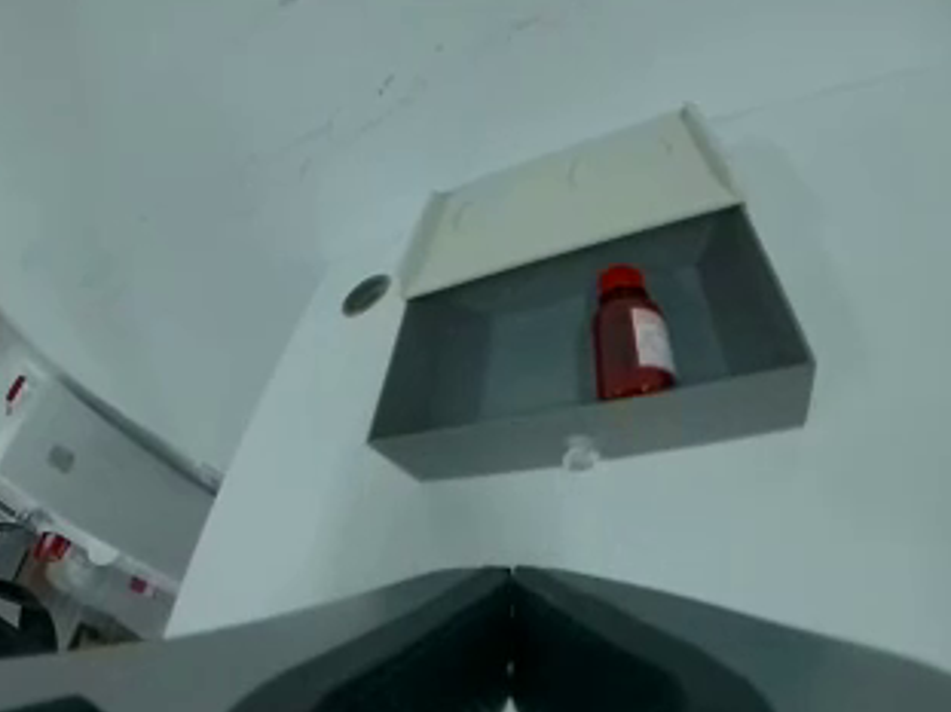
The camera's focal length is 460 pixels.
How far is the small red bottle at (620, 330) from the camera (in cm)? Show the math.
Physical size ~ 4.0 cm
Edges: (591, 333), (664, 328)
Size in pixels = sqrt((664 - 591)**2 + (333 - 328)**2) = 73 px
Distance from the camera = focal length * physical size / size in pixels = 460 * 4.0 / 73 = 25.2 cm
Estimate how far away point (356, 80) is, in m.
0.444
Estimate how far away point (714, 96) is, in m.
0.426
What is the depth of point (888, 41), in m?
0.351
